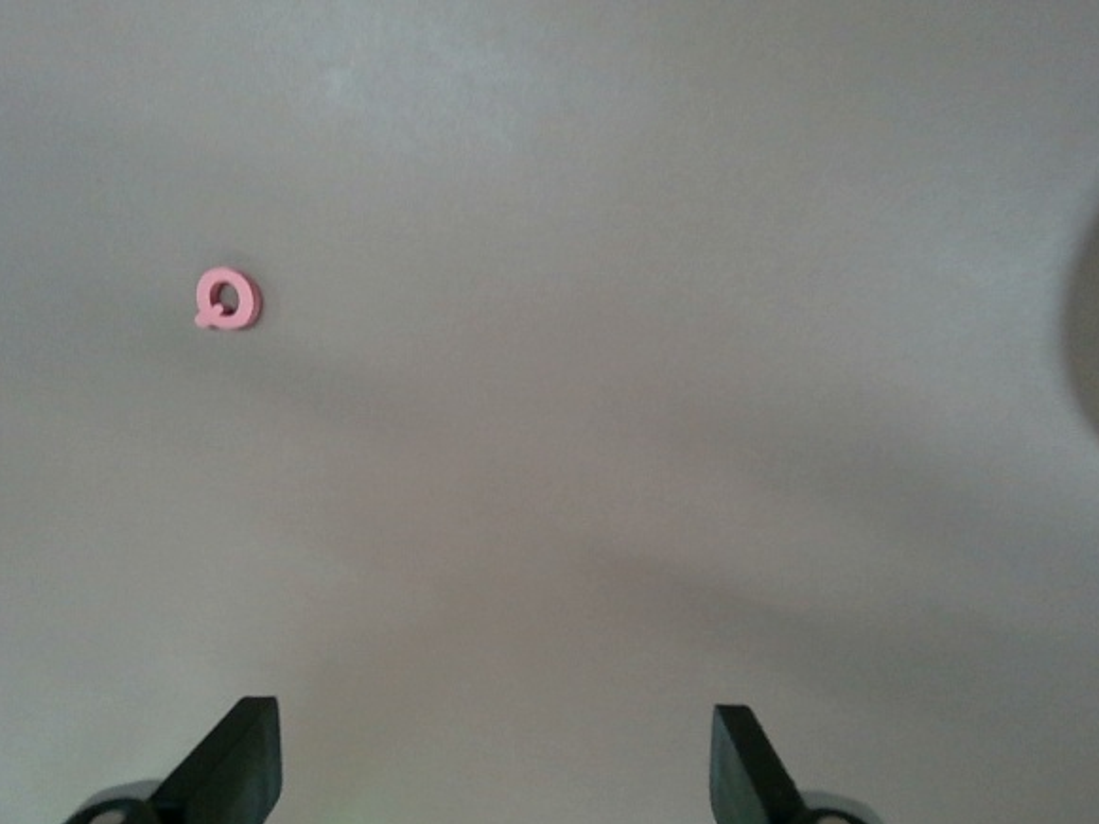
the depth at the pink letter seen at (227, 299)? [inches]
15.6
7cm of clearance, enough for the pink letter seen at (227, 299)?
yes
